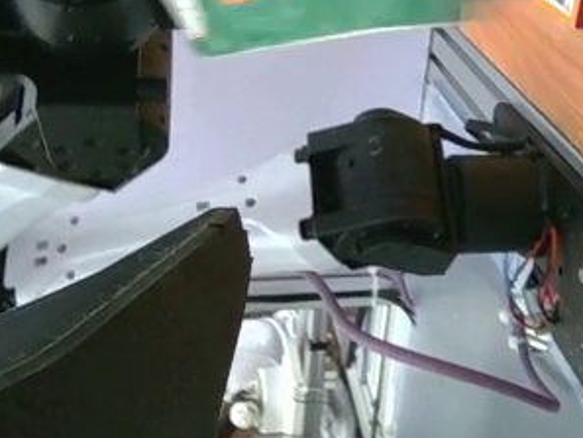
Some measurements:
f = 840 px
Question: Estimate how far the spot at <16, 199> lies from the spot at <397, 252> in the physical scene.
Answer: Approximately 19.5 centimetres.

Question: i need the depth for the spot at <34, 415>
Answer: 8.9 centimetres from the camera.

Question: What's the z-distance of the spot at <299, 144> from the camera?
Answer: The spot at <299, 144> sits about 82.4 centimetres away.

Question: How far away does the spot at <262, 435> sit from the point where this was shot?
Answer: The camera is 158.3 centimetres from the spot at <262, 435>.

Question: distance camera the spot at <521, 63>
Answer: Maybe 57.6 centimetres.

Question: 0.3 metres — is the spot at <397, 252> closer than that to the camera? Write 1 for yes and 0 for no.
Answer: 0

